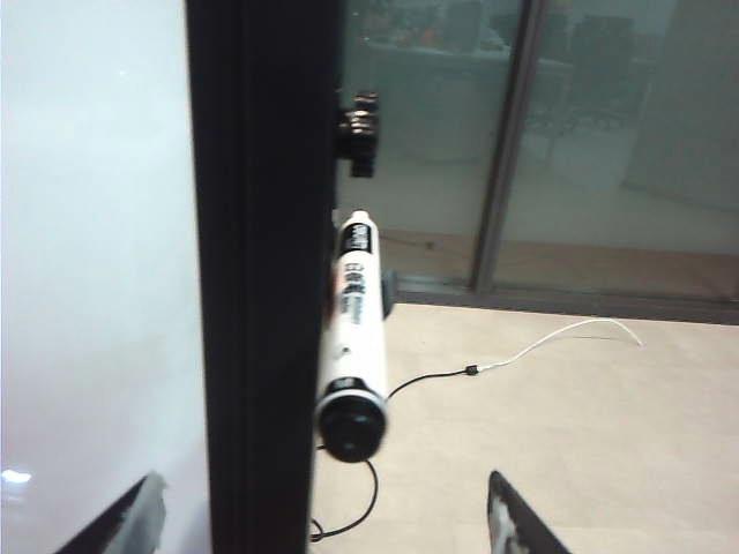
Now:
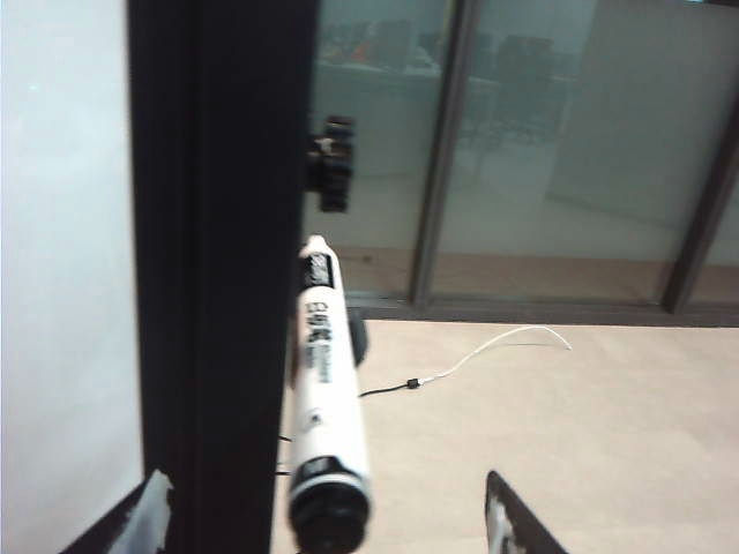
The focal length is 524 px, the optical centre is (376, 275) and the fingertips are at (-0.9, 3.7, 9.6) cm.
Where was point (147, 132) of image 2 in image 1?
[205, 108]
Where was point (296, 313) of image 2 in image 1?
[333, 267]
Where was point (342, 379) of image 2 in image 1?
[371, 324]
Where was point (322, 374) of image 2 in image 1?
[354, 318]
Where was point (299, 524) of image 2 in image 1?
[326, 426]
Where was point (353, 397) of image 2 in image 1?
[380, 339]
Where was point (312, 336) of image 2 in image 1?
[347, 289]
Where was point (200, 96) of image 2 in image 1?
[245, 77]
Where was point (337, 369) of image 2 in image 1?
[367, 316]
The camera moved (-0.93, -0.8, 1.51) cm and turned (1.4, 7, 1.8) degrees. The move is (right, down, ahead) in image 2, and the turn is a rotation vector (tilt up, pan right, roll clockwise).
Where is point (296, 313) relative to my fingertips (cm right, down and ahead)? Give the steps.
Match in image 1: (333, 267)
Lens distortion: small
Without the rotation = (333, 267) rotated by (-1.4, -7, -1.8) degrees = (268, 282)
Shift in y = 282 - 313 = -31 px
Pixels from centre = 282 - 275 = 7 px
Depth = (focal length · move down - pixels from centre · move ahead) / shift = (524 · (-0.8) - 7 · 1.51) / (-31) = (-419.2 - 10.57) / (-31) = -429.77 / (-31) = 13.9 cm
Right of the camera = (x - centre x) · depth / focal length = (296 - 376) · 13.9 / 524 = -2.1 cm
Down from the camera = (y - centre y) · depth / focal length = (313 - 275) · 13.9 / 524 = 1.0 cm
Offset = (right, down, depth) - fingertips = (-2.1, 1.0, 13.9) - (-0.9, 3.7, 9.6) = (-1.2, -2.7, 4.3) cm
Between the fingers? no
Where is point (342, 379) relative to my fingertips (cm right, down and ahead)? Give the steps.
Match in image 1: (371, 324)
Lens distortion: small
Without the rotation = (371, 324) rotated by (-1.4, -7, -1.8) degrees = (308, 339)
Shift in y = 339 - 379 = -40 px
Pixels from centre = 339 - 275 = 64 px
Depth = (focal length · move down - pixels from centre · move ahead) / shift = (524 · (-0.8) - 64 · 1.51) / (-40) = (-419.2 - 96.64) / (-40) = -515.84 / (-40) = 12.9 cm
Right of the camera = (x - centre x) · depth / focal length = (342 - 376) · 12.9 / 524 = -0.8 cm
Down from the camera = (y - centre y) · depth / focal length = (379 - 275) · 12.9 / 524 = 2.6 cm
Offset = (right, down, depth) - fingertips = (-0.8, 2.6, 12.9) - (-0.9, 3.7, 9.6) = (0.1, -1.1, 3.3) cm
Between the fingers? no
